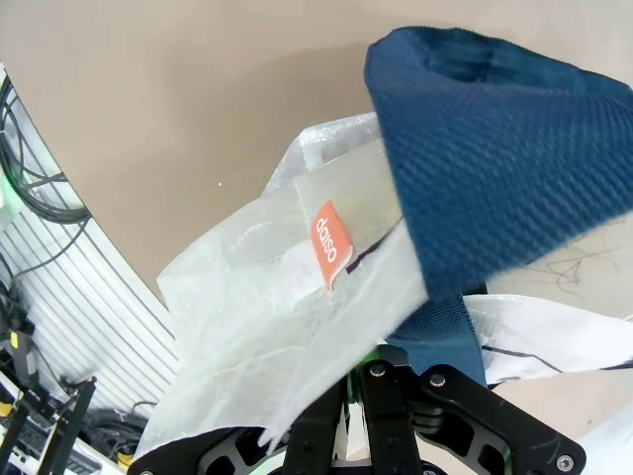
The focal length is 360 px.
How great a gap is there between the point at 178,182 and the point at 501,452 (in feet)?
0.859

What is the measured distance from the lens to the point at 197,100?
23.4 centimetres

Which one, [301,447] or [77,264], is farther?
[77,264]

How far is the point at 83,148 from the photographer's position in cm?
23.6

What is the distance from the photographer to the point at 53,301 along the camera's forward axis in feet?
1.724

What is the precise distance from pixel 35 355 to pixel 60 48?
0.662m

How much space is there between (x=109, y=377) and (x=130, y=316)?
7.37 inches

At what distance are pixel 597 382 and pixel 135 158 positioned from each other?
0.660 meters

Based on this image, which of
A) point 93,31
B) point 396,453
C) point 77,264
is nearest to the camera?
point 396,453

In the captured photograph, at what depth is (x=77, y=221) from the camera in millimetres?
457

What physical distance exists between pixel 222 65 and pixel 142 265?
17.5 cm

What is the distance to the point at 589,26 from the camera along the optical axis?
22.6 centimetres

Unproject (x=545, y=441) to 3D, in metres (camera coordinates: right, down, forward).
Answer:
(0.055, 0.048, 0.066)

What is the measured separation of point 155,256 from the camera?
279 millimetres

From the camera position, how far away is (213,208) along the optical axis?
0.883 ft

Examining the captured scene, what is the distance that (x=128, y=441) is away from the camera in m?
0.650

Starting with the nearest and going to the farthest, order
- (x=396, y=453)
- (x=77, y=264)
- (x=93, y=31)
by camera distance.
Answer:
(x=396, y=453)
(x=93, y=31)
(x=77, y=264)

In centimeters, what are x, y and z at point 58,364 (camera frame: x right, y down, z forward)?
(-55.0, 25.3, 58.1)

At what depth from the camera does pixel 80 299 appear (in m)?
0.526

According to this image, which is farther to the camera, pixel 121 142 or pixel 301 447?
pixel 121 142

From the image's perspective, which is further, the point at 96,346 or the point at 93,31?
the point at 96,346

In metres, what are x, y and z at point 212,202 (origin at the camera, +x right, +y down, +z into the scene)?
(-0.084, -0.032, 0.267)

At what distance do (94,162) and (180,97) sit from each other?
9.0 centimetres
